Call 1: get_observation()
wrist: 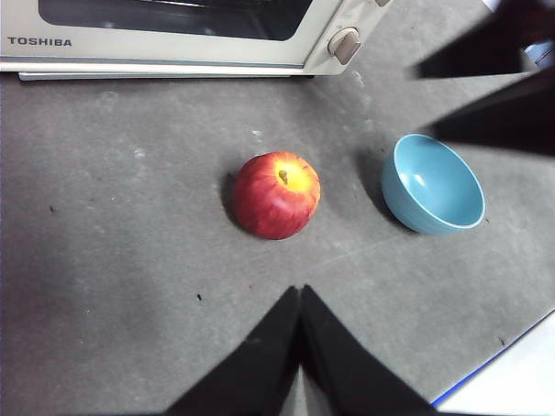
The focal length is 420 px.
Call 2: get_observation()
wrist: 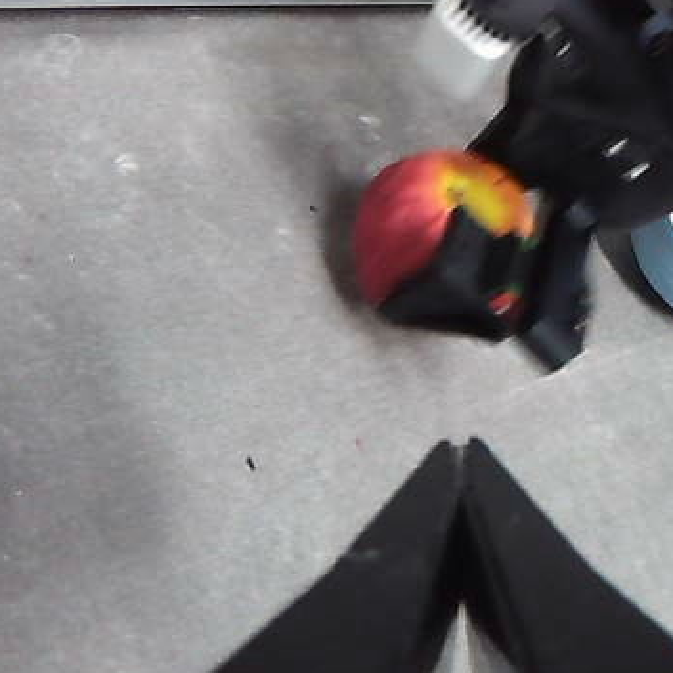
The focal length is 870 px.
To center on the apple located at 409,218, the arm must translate left.
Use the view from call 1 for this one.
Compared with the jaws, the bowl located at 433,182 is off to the right.
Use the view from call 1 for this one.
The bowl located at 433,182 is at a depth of 20 inches.
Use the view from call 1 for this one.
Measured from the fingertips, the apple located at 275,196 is 8 inches away.
